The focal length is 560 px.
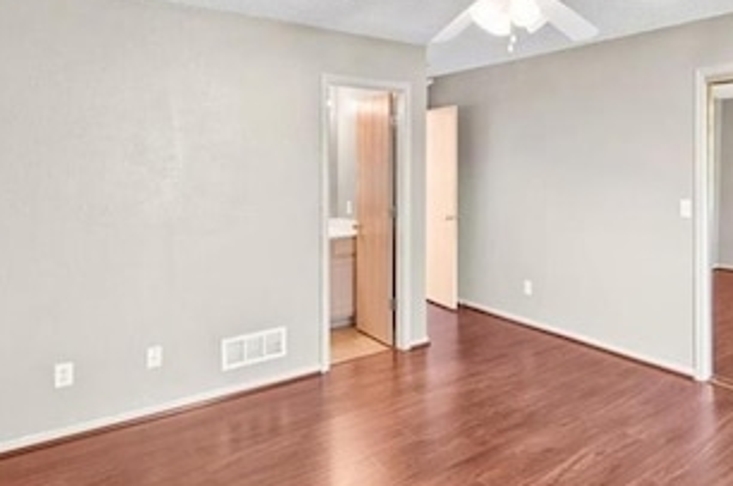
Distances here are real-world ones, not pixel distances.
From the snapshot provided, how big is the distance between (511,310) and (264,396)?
2390 millimetres

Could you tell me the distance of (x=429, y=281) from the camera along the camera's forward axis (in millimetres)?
6237

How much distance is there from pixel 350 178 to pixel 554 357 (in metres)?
2.86

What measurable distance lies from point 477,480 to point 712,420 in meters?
1.49

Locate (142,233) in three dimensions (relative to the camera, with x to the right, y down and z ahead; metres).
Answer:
(-1.24, -0.10, 3.79)

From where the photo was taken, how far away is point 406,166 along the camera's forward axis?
459 centimetres

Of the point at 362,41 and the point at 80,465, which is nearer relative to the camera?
the point at 80,465

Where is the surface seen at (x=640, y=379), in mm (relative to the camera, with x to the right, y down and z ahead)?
(1925, 956, 3717)

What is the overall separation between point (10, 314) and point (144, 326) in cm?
62

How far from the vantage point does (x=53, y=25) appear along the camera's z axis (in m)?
3.44

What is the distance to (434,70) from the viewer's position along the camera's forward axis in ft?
18.8

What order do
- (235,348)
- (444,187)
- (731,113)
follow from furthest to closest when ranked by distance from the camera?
(444,187) > (235,348) > (731,113)

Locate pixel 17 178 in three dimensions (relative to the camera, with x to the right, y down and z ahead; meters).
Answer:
(-1.72, -0.38, 3.47)

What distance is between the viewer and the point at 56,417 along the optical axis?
12.1ft

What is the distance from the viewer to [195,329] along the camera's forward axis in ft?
13.1

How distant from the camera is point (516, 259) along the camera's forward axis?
17.2ft

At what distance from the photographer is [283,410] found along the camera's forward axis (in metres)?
3.81

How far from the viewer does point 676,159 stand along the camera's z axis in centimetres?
355

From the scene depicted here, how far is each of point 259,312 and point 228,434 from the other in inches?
33.8

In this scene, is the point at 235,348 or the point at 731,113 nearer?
the point at 731,113

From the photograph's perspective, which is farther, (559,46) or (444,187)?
(444,187)

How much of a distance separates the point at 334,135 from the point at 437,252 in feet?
5.34

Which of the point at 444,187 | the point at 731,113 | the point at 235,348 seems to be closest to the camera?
the point at 731,113
